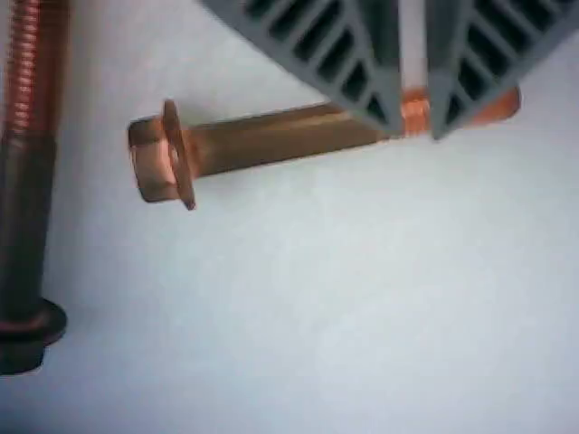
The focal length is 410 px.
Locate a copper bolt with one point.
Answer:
[270, 140]

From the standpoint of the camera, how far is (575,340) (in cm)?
14.9
